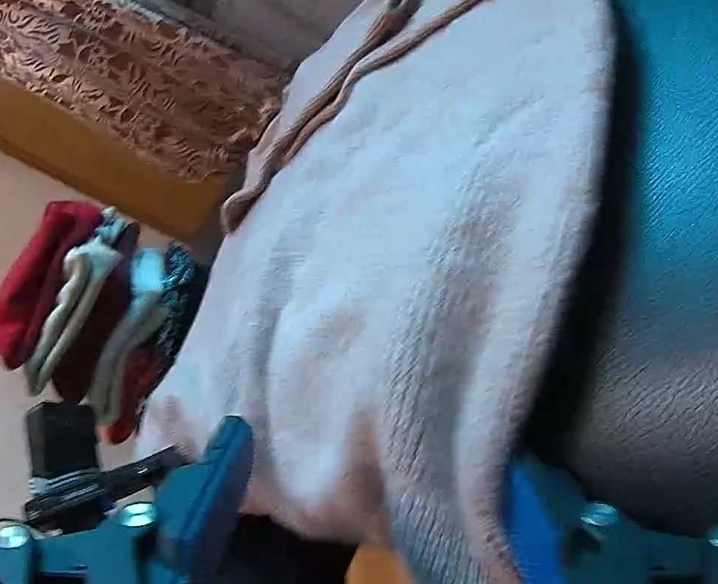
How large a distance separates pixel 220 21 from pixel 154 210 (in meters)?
1.129

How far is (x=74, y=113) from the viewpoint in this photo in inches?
34.61

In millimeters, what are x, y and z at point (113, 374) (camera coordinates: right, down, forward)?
(-344, 114, 567)

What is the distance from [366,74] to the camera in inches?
13.16

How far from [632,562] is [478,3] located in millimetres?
306

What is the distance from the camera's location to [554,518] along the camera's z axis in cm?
7.5

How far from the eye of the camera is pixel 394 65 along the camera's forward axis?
12.23 inches

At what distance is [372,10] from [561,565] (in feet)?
1.340

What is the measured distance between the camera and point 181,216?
172.7cm

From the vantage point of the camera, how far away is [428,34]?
0.948ft

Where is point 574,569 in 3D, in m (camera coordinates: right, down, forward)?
(0.038, 0.049, 0.063)

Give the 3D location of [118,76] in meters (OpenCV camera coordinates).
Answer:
(-0.504, -0.452, 0.782)

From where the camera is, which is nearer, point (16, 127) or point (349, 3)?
point (349, 3)

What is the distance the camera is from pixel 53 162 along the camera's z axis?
5.059ft

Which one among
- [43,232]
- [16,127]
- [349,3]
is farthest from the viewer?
[16,127]

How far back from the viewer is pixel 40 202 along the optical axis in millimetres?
1567

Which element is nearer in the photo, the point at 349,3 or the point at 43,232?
the point at 43,232

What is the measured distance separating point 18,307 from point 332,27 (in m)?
0.726

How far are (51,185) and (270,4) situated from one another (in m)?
1.440

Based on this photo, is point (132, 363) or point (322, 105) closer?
point (322, 105)

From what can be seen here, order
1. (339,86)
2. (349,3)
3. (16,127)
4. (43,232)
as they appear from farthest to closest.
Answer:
(16,127)
(349,3)
(43,232)
(339,86)

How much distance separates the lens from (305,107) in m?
0.392

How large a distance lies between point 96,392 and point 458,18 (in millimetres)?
627
